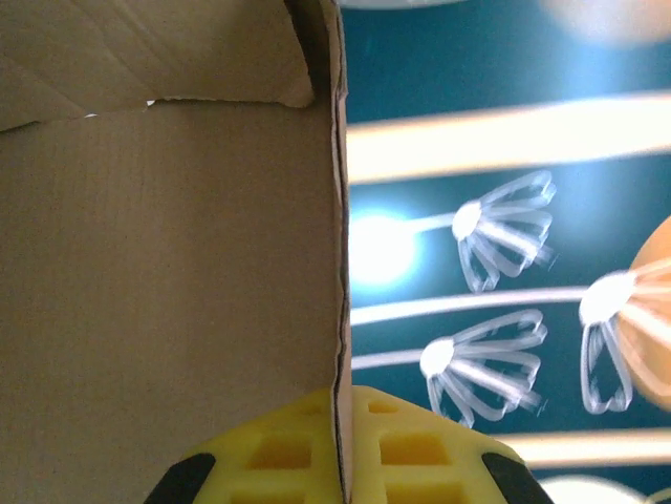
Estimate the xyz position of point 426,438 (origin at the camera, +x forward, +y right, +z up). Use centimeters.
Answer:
(7.1, 1.6, -3.1)

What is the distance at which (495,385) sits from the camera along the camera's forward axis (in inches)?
17.30

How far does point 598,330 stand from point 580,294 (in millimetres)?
47

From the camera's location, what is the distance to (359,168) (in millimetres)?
363

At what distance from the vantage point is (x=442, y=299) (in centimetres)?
40.6

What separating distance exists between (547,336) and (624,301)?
0.077 meters

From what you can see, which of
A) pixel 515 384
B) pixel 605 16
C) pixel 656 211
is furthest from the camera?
pixel 515 384

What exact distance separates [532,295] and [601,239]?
0.078 m

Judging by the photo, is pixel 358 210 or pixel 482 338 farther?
pixel 482 338

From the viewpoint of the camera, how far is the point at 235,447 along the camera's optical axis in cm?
6.7

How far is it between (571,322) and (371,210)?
230 millimetres

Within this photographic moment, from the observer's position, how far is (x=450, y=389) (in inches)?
17.50

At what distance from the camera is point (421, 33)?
32.2cm

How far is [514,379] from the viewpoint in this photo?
43.5cm

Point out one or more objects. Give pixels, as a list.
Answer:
- paper box [157, 263]

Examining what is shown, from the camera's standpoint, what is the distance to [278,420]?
2.94 inches

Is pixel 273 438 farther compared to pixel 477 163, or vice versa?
pixel 477 163

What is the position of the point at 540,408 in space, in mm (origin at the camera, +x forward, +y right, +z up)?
(447, 223, -166)
